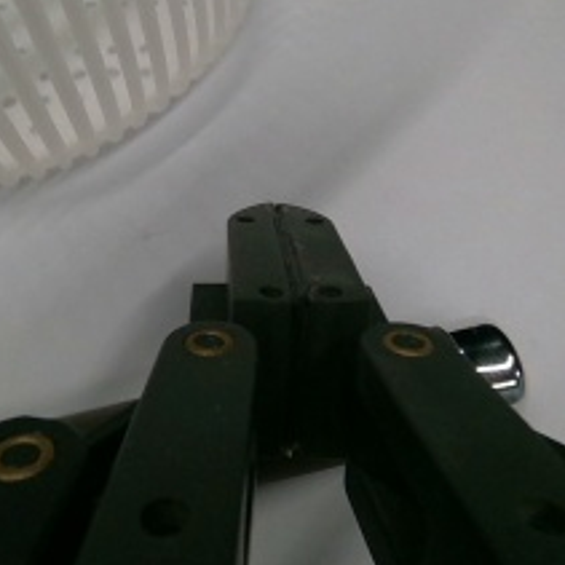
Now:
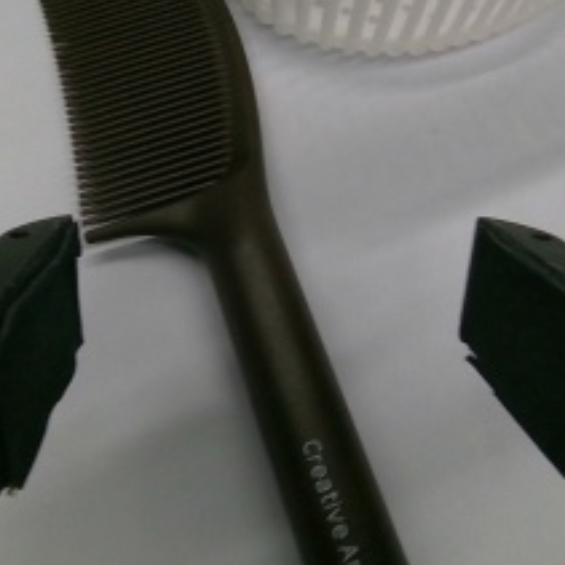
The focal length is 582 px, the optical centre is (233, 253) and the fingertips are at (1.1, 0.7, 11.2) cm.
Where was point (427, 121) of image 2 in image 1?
[134, 228]
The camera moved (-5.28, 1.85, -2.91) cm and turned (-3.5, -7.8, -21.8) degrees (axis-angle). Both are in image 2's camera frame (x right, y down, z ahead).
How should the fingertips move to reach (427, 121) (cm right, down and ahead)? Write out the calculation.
Same point in image 1: (134, 228)
Lens distortion: small
With the camera's turn undone = (134, 228) rotated by (3.5, 7.8, 21.8) degrees = (235, 174)
Shift in x = 235 - 427 = -192 px
Pixels from centre = 235 - 233 = 2 px
Depth = (focal length * move right - pixels from centre * move ahead) / shift = (582 * (-5.28) - 2 * (-2.91)) / (-192) = (-3072.96 - (-5.82)) / (-192) = -3067.14 / (-192) = 16.0 cm
Right of the camera = (x - centre x) * depth / focal length = (427 - 233) * 16.0 / 582 = 5.3 cm
Down from the camera = (y - centre y) * depth / focal length = (121 - 253) * 16.0 / 582 = -3.6 cm
Offset = (right, down, depth) - fingertips = (5.3, -3.6, 16.0) - (1.1, 0.7, 11.2) = (4.2, -4.3, 4.8) cm
Would closing now pinch that exact spot? no
